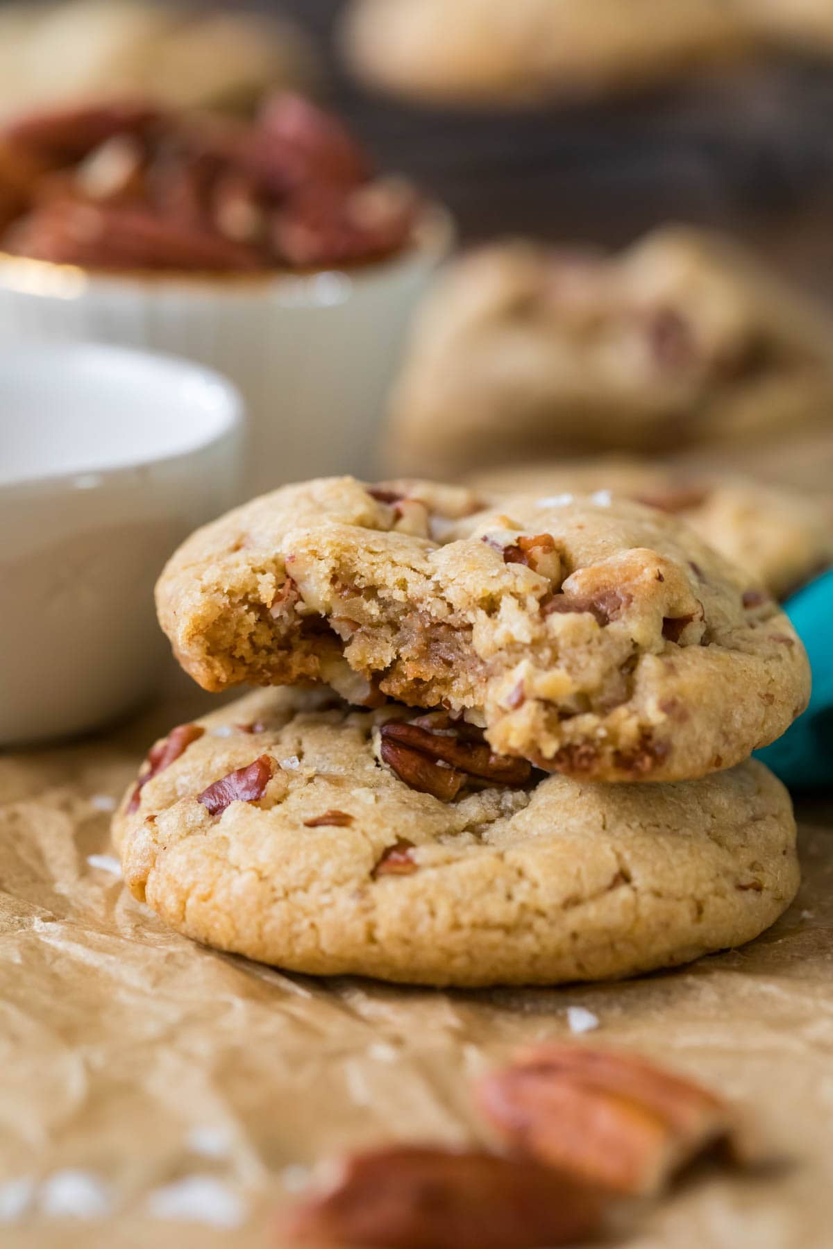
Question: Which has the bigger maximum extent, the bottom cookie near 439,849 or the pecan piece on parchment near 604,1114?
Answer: The bottom cookie is bigger in reality.

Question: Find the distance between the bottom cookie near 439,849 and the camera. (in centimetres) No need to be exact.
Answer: 22 cm, roughly.

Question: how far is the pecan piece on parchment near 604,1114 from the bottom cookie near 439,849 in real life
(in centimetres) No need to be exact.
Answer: My estimate is 4 cm.

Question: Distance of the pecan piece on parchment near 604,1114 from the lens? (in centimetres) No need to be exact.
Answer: Roughly 19 cm.

